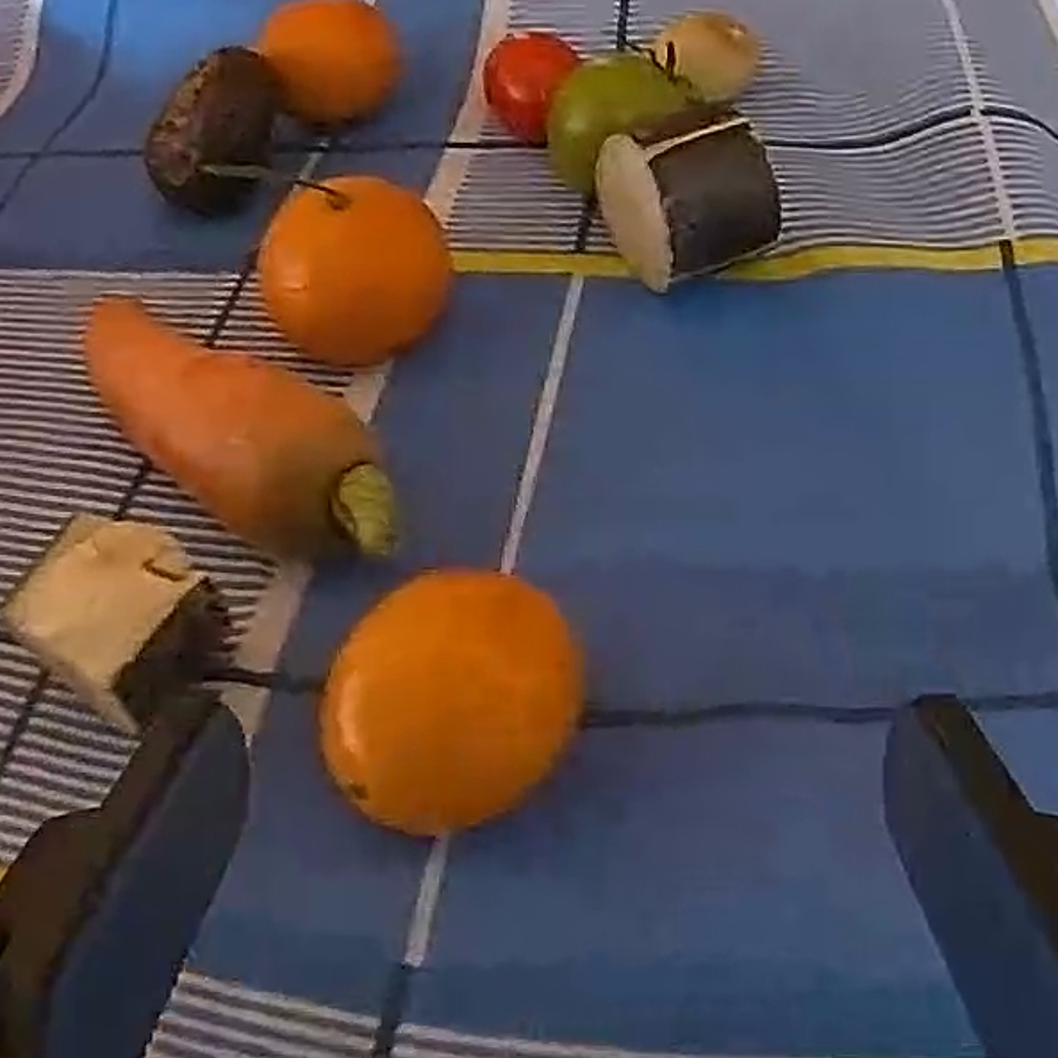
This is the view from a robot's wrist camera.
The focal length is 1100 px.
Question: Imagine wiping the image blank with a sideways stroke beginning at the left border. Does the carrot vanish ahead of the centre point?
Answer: yes

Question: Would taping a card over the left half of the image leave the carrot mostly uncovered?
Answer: no

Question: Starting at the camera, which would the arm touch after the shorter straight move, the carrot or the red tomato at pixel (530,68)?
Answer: the carrot

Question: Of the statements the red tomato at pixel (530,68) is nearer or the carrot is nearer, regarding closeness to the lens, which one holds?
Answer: the carrot is nearer

